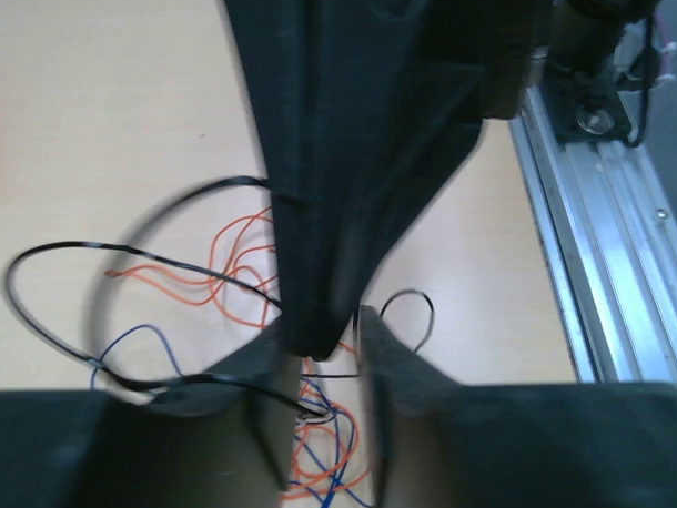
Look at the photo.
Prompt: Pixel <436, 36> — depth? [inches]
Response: 3.8 inches.

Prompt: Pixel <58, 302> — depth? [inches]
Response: 12.4 inches.

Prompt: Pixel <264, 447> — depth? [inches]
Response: 3.2 inches.

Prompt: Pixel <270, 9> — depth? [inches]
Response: 3.0 inches.

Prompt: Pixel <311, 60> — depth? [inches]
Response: 3.0 inches.

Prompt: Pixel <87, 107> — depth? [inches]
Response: 15.6 inches.

